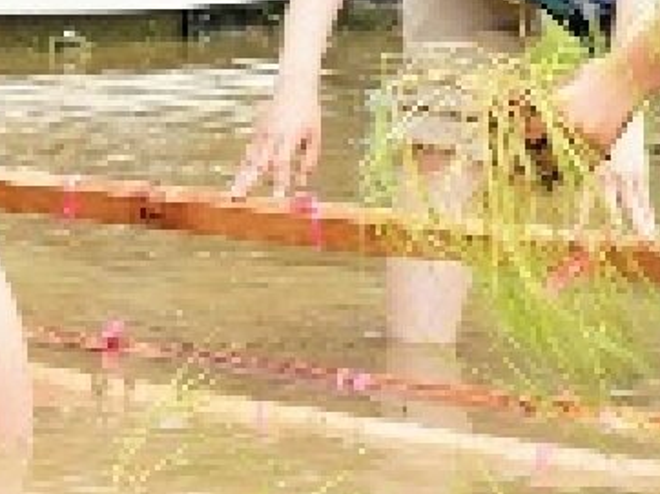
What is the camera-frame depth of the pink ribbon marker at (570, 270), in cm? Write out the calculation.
Edges: (546, 285), (592, 255)
Actual size parallel to the image plane ≈ 7.6 cm
Size in pixels = √((592 - 546)² + (285 - 255)²) = 55 px
Focal length ≈ 2850 px
Distance from the camera = focal length · actual size / size in pixels = 2850 · 7.6 / 55 = 393.8 cm
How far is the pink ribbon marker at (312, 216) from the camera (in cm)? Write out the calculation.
Edges: (301, 193), (320, 248)
Actual size parallel to the image plane ≈ 9.8 cm
Size in pixels = √((320 - 301)² + (248 - 193)²) = 58 px
Distance from the camera = focal length · actual size / size in pixels = 2850 · 9.8 / 58 = 481.6 cm
